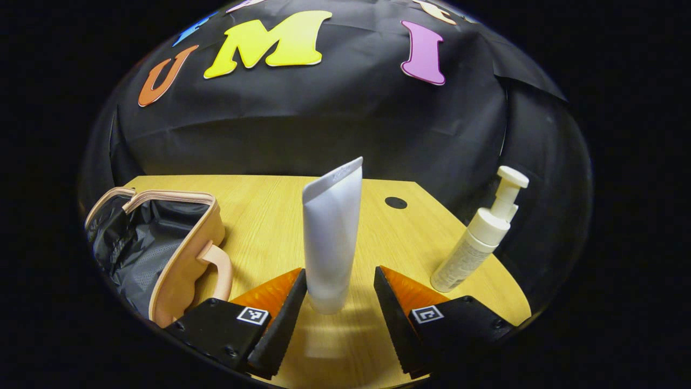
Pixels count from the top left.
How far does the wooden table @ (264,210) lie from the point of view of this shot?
about 29.4 cm
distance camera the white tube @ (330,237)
about 9.0 cm
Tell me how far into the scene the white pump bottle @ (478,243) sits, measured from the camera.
about 11.2 cm
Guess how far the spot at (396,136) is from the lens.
about 41.8 cm
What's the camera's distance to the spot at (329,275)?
about 10.3 cm
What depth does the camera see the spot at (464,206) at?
about 56.4 cm
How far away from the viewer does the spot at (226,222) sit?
about 24.3 cm
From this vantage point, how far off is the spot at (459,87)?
about 33.3 cm
